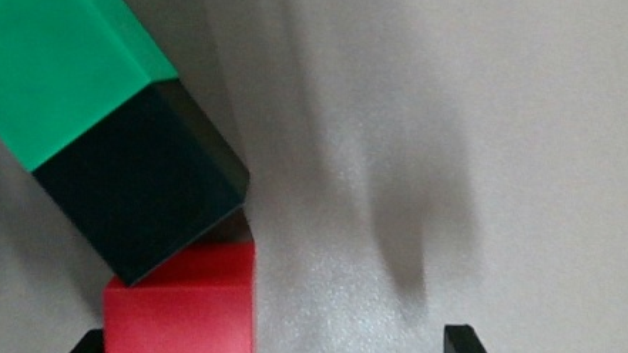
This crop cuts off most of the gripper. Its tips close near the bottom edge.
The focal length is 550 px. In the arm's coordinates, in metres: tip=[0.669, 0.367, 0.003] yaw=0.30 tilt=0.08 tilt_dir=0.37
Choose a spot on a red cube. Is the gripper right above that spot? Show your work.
Red cube: pixel (180, 349)
Where the gripper would land: (281, 332)
Offset right in the image ~ -0.024 m
Offset up in the image ~ 0.013 m, after correcting for the viewing angle (in raw pixels, the point is below the landing spot)
Image right, in the arm's axes = (cos(yaw), sin(yaw)) = (cos(0.30), sin(0.30)) = (0.955, 0.296)
Image up, in the arm's axes = (-sin(yaw), cos(yaw)) = (-0.296, 0.955)
Move = offset right * image right + offset up * image up = -0.024 * (0.955, 0.296) + 0.013 * (-0.296, 0.955) = (-0.027, 0.005) m
Goal = tip + move = (0.669, 0.367) + (-0.027, 0.005) = (0.642, 0.372) m
Distance to move = sqrt((-0.027)**2 + 0.005**2) = 0.027 m
Lined up (within 0.02 m)? 0.027 >= 0.02, so no
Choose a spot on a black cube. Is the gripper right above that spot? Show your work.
Black cube: pixel (144, 184)
Where the gripper would land: (281, 332)
Offset right in the image ~ -0.031 m
Offset up in the image ~ 0.053 m
Image right, in the arm's axes = (cos(yaw), sin(yaw)) = (cos(0.30), sin(0.30)) = (0.955, 0.296)
Image up, in the arm's axes = (-sin(yaw), cos(yaw)) = (-0.296, 0.955)
Move = offset right * image right + offset up * image up = -0.031 * (0.955, 0.296) + 0.053 * (-0.296, 0.955) = (-0.045, 0.041) m
Goal = tip + move = (0.669, 0.367) + (-0.045, 0.041) = (0.624, 0.408) m
Distance to move = sqrt((-0.045)**2 + 0.041**2) = 0.061 m
Lined up (within 0.02 m)? 0.061 >= 0.02, so no
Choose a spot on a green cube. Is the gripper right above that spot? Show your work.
Green cube: pixel (44, 64)
Where the gripper would land: (281, 332)
Offset right in the image ~ -0.050 m
Offset up in the image ~ 0.080 m
Image right, in the arm's axes = (cos(yaw), sin(yaw)) = (cos(0.30), sin(0.30)) = (0.955, 0.296)
Image up, in the arm's axes = (-sin(yaw), cos(yaw)) = (-0.296, 0.955)
Move = offset right * image right + offset up * image up = -0.050 * (0.955, 0.296) + 0.080 * (-0.296, 0.955) = (-0.071, 0.062) m
Goal = tip + move = (0.669, 0.367) + (-0.071, 0.062) = (0.598, 0.429) m
Distance to move = sqrt((-0.071)**2 + 0.062**2) = 0.094 m
Lined up (within 0.02 m)? 0.094 >= 0.02, so no
